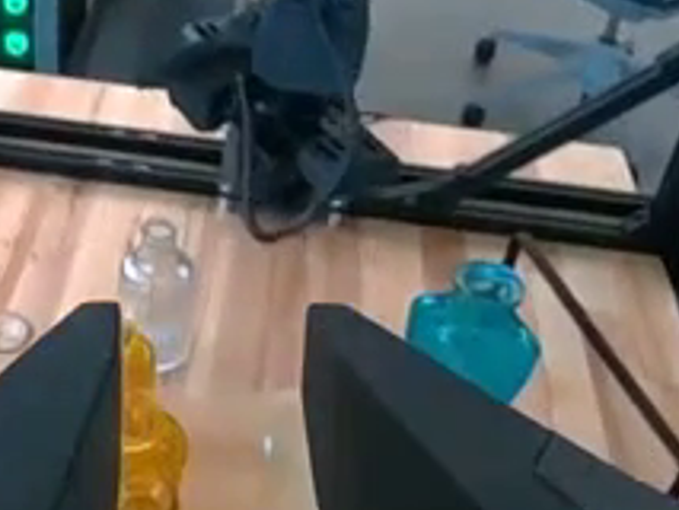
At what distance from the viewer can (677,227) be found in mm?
1025

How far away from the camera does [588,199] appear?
108.6 cm

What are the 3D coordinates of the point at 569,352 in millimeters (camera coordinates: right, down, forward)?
(186, 80, 934)

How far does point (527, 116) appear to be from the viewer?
111.79 inches

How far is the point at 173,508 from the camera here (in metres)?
0.598

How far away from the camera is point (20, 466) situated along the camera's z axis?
0.221 feet

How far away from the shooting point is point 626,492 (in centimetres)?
7.3

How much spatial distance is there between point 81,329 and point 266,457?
648mm

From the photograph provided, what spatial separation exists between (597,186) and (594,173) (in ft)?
0.068

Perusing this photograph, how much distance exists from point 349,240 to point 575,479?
36.63 inches

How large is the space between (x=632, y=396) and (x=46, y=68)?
1.883 meters

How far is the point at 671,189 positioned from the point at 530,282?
15.2 centimetres

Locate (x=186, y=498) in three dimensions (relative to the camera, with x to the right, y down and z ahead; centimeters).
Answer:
(-10.3, 16.1, 69.2)

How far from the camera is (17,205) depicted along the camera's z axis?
963mm

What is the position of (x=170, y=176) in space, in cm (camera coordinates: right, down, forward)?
(-17.0, -7.8, 102.1)

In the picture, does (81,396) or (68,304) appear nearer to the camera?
(81,396)

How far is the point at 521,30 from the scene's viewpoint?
126.05 inches

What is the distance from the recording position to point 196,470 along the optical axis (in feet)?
2.334

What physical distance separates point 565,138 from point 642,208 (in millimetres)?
142
